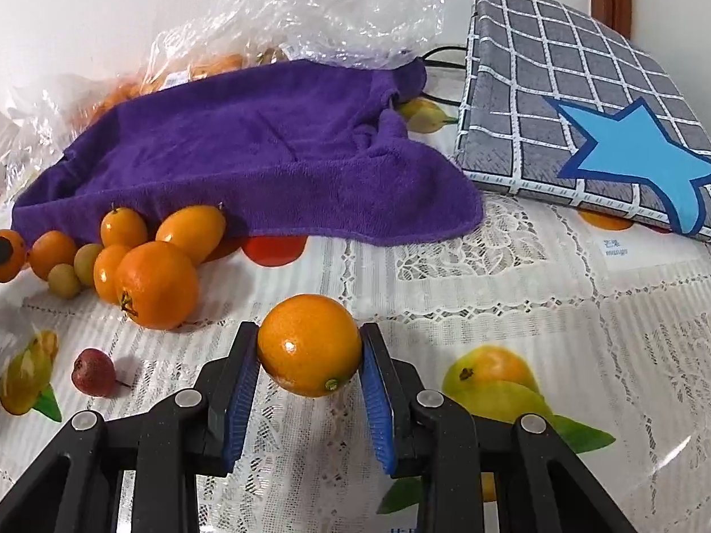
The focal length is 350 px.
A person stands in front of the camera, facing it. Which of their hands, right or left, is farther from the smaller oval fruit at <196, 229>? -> left
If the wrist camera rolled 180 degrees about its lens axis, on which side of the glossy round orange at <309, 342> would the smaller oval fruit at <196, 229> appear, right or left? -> right
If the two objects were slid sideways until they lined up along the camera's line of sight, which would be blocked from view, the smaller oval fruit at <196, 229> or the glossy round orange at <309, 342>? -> the smaller oval fruit
